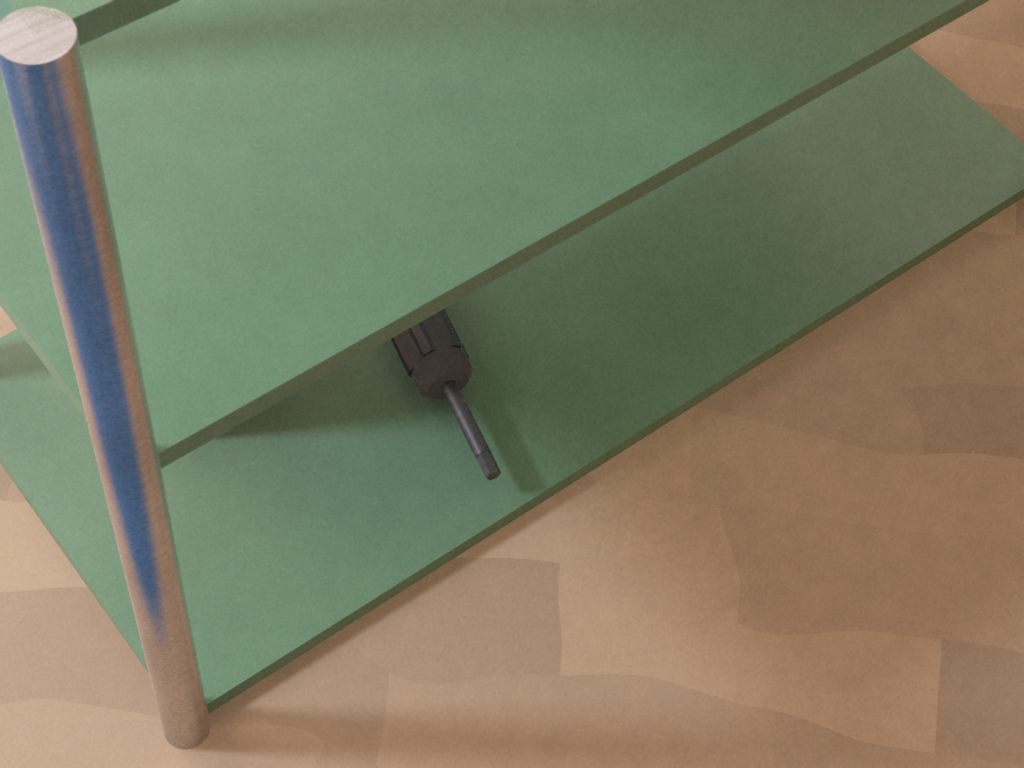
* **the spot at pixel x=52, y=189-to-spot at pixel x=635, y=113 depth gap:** 198 millimetres.
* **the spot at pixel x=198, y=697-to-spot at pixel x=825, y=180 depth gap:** 188 millimetres.
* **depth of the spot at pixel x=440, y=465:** 700 millimetres.
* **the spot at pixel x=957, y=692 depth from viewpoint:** 665 millimetres.
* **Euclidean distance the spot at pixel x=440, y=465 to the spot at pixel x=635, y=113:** 179 millimetres.
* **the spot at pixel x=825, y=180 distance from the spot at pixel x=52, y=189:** 476 millimetres.
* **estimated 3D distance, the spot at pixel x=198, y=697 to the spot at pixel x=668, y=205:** 309 millimetres.
